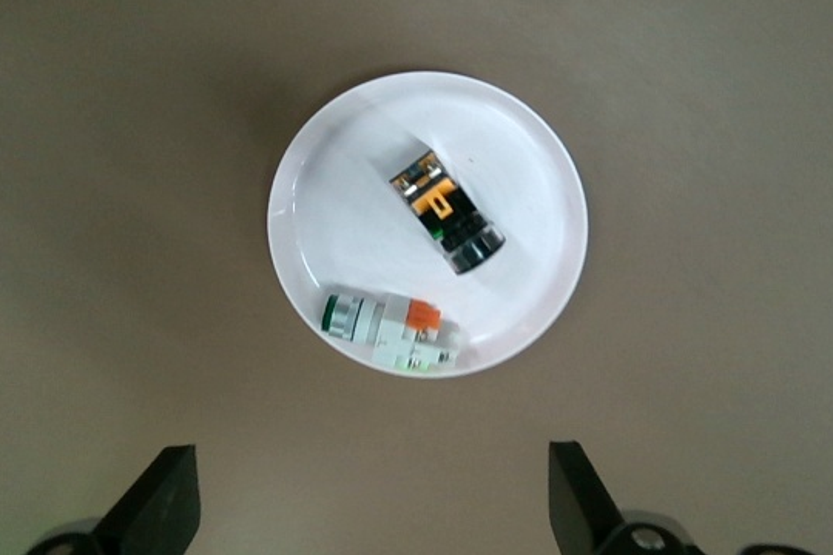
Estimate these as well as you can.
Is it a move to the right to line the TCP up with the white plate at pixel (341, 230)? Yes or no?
No

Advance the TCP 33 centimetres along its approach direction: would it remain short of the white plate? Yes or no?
No

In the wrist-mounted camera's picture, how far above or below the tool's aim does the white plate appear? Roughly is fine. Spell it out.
Four centimetres up

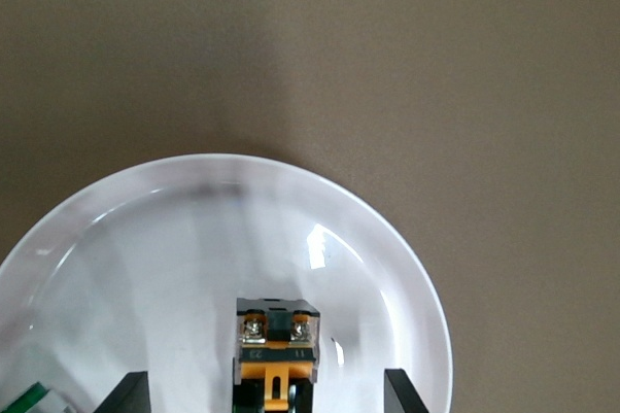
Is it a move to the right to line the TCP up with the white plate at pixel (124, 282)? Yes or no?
No

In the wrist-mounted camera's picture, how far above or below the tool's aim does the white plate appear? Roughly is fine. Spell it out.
Four centimetres up

